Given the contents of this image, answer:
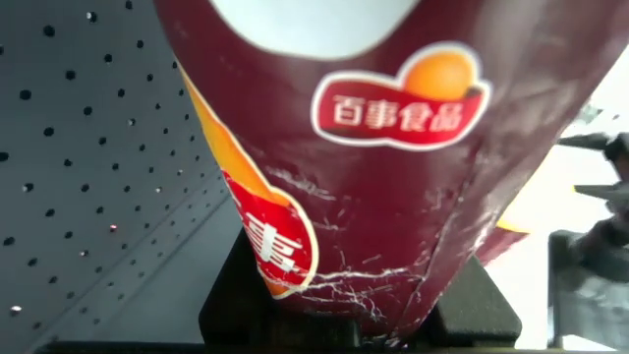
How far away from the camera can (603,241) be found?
47.1 centimetres

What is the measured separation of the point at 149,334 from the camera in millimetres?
283

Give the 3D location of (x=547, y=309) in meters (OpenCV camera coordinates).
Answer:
(0.357, 0.196, 0.485)

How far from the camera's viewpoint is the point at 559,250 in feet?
1.730

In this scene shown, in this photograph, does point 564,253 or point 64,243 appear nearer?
point 64,243

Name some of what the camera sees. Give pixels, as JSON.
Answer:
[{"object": "held can", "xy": [393, 197]}]

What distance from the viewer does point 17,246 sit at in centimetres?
18.7

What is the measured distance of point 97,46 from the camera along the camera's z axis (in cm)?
18.5

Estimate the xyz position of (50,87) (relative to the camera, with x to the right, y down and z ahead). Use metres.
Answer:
(-0.142, -0.051, 0.170)

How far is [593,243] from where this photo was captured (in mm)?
488

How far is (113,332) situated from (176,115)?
19.9 centimetres

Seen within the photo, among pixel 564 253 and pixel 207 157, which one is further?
pixel 564 253

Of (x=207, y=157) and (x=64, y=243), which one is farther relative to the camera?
(x=207, y=157)

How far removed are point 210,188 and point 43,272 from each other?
0.552ft

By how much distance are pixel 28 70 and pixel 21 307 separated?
0.151 meters

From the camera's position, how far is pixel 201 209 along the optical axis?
355 mm

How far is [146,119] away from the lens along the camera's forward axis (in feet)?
0.783

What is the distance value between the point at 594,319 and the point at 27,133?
0.656m
